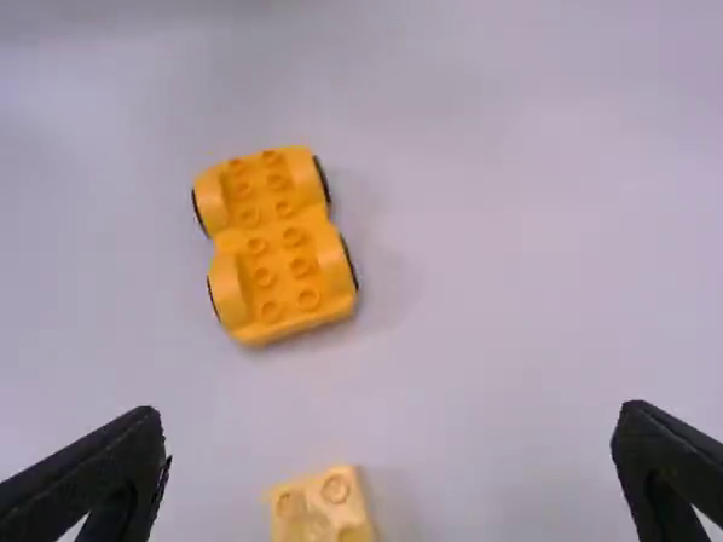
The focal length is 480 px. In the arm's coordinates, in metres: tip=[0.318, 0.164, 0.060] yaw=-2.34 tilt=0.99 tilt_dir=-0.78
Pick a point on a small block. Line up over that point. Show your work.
Small block: at (322, 505)
Spot straight below the gripper: (391, 483)
Gap right in the picture ≈ -0.023 m
Gap up in the picture ≈ -0.009 m
Picture right, in the arm's axes = (cos(yaw), sin(yaw)) = (cos(-2.34), sin(-2.34)) = (-0.696, -0.718)
Picture up, in the arm's axes = (-sin(yaw), cos(yaw)) = (0.718, -0.696)
Move = gap right × picture right + gap up × picture up = -0.023 × (-0.696, -0.718) + (-0.009) × (0.718, -0.696) = (0.010, 0.023) m
Target = tip + move = (0.318, 0.164) + (0.010, 0.023) = (0.328, 0.187) m
Length of the move = √(0.010² + 0.023²) = 0.025 m
Lined up already (within 0.02 m)? 0.025 ≥ 0.02, so no
